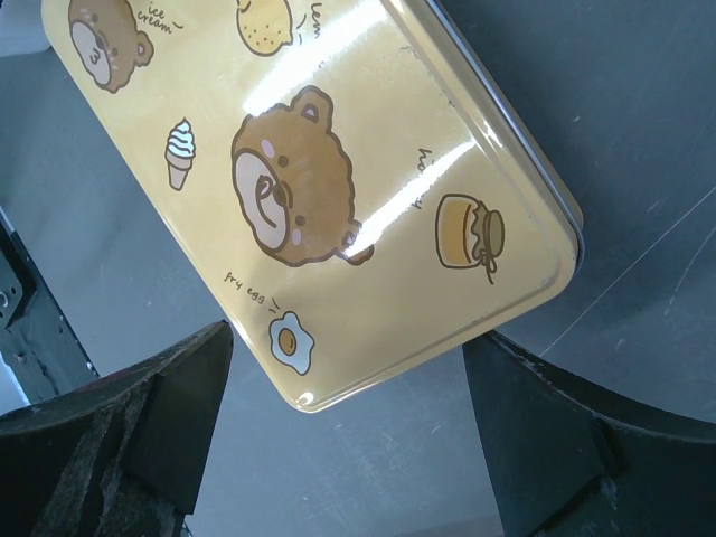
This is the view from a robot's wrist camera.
The side-to-side move that centers the gripper on the lid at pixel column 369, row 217 is 0.7 cm right.
The gripper's remaining advance to be level with the lid is 1.5 cm.
